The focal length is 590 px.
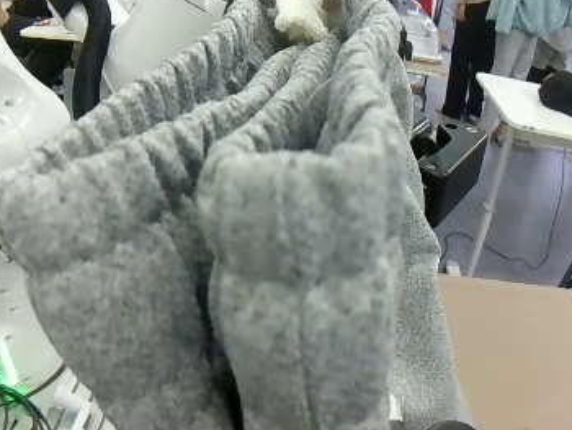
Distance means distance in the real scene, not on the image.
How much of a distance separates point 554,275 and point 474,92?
213.4 centimetres

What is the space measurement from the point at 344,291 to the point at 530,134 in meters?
1.78

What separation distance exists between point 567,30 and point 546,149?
91.6 cm

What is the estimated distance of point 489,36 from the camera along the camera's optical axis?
152.21 inches

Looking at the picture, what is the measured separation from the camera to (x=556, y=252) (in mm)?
2788

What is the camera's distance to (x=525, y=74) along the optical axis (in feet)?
12.46

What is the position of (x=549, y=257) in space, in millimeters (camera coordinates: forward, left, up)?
(2739, -1307, -220)

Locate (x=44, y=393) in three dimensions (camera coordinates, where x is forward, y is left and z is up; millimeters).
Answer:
(760, 338, -251)

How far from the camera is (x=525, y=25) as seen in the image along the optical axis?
3506 mm

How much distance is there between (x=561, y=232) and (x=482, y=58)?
62.76 inches

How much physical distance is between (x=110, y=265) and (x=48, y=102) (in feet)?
2.28

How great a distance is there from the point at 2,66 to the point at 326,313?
698 mm

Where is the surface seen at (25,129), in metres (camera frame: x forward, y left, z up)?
(0.660, 0.314, 0.100)

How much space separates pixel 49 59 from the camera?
231.8cm

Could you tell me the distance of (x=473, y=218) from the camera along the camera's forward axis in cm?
298.9

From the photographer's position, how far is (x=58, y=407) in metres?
0.74

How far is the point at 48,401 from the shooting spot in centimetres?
74.8

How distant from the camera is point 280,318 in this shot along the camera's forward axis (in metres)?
0.06
